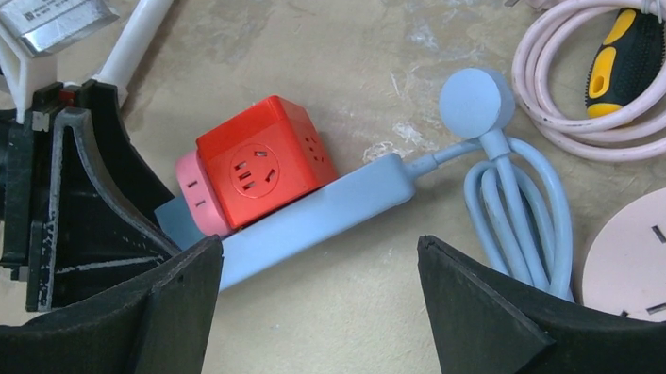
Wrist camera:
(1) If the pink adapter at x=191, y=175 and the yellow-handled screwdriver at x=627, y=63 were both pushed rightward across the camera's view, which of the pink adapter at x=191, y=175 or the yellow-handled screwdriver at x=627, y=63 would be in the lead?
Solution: The yellow-handled screwdriver.
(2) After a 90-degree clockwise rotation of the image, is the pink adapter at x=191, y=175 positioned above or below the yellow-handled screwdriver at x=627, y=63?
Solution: Above.
